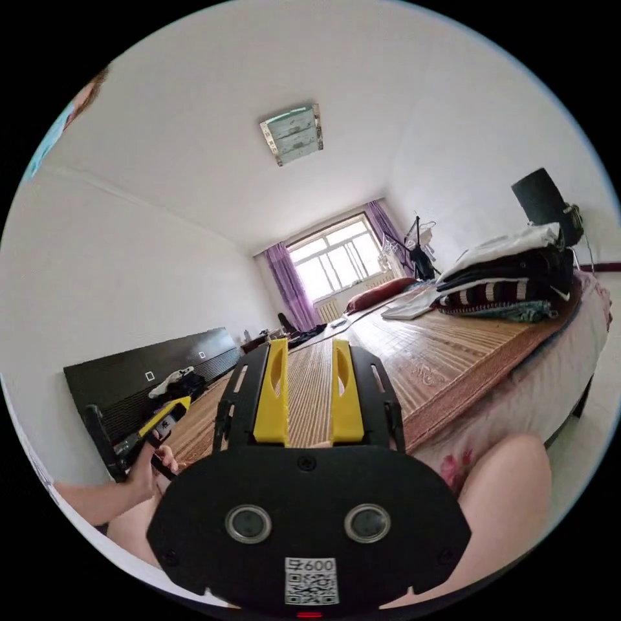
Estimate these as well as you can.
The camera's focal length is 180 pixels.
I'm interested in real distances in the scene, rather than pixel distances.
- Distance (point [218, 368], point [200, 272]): 1.68 meters
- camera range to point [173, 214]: 2.30 meters
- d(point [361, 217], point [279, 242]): 2.63 meters
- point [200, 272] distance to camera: 2.73 meters
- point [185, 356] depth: 1.80 meters
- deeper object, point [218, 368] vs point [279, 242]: point [279, 242]
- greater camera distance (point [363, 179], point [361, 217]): point [361, 217]
